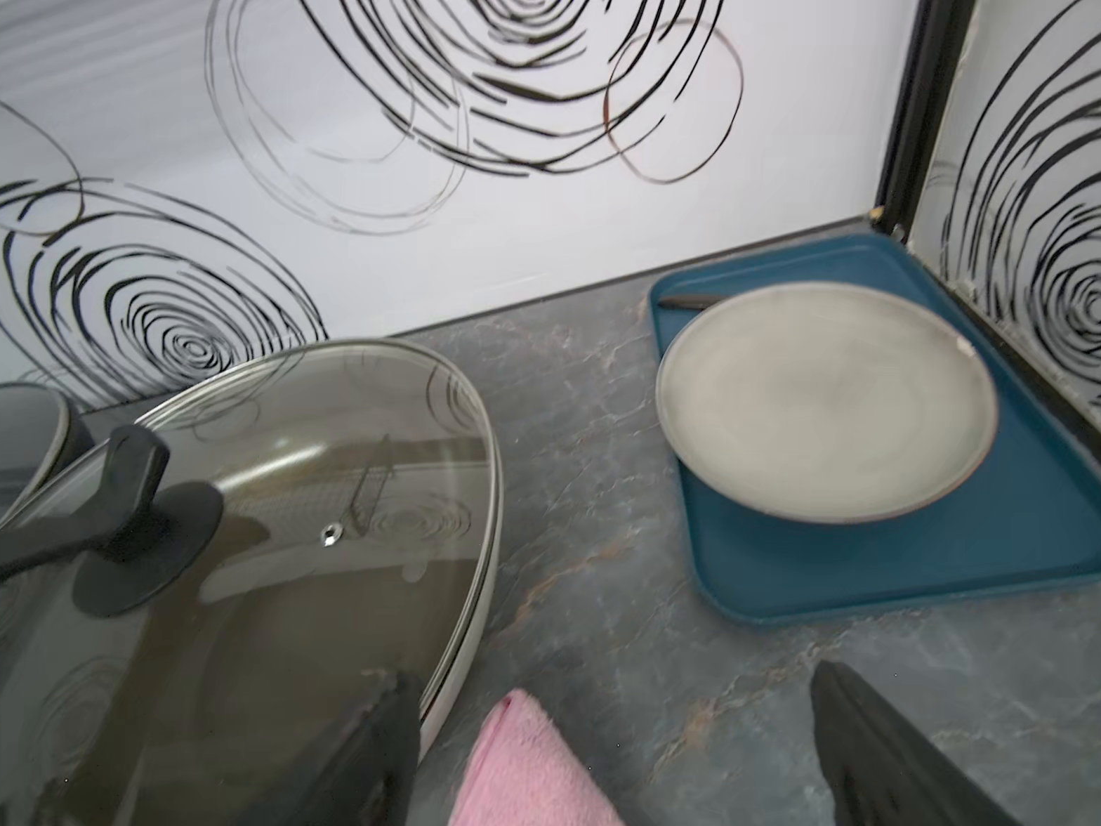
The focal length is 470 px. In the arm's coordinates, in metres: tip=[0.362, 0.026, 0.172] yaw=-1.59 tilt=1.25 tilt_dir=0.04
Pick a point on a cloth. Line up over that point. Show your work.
Cloth: pixel (529, 797)
Going straight down, the gripper lands at: (677, 817)
Gap right in the picture ≈ -0.058 m
Gap up in the picture ≈ 0.003 m
Picture right, in the arm's axes = (cos(yaw), sin(yaw)) = (cos(-1.59), sin(-1.59)) = (-0.019, -1.000)
Picture up, in the arm's axes = (-sin(yaw), cos(yaw)) = (1.000, -0.019)
Move = gap right × picture right + gap up × picture up = -0.058 × (-0.019, -1.000) + 0.003 × (1.000, -0.019) = (0.004, 0.058) m
Goal = tip + move = (0.362, 0.026) + (0.004, 0.058) = (0.366, 0.084) m
Distance to move = √(0.004² + 0.058²) = 0.058 m
Lined up before the move (within 0.02 m)? 0.058 ≥ 0.02, so no
